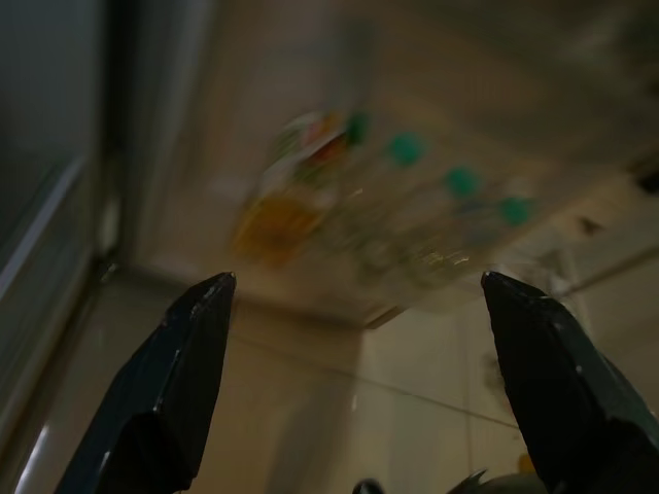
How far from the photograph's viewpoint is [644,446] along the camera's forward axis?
0.208ft

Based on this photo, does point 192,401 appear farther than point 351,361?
No

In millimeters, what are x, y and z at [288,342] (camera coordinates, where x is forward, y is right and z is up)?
(858, -90, -196)

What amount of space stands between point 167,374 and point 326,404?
32.31 inches

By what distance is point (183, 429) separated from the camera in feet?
0.243

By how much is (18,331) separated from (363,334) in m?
0.630

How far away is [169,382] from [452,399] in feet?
3.277

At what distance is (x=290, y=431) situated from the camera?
2.612 ft

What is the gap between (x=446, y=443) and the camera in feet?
2.954

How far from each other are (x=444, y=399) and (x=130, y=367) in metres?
0.983

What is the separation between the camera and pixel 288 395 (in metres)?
0.817

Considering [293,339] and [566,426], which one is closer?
[566,426]

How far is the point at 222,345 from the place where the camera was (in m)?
0.101

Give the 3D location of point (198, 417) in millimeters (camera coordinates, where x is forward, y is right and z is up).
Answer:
(82, -26, -33)

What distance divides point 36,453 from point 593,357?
710 millimetres

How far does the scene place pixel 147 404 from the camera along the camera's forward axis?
0.066 metres

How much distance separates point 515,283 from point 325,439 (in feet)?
2.647

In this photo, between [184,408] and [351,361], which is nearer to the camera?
[184,408]

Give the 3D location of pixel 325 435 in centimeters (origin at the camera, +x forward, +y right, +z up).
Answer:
(81.6, -1.4, -36.9)

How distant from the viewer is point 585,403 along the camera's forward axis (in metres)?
0.069

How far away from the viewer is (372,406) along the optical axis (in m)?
0.872
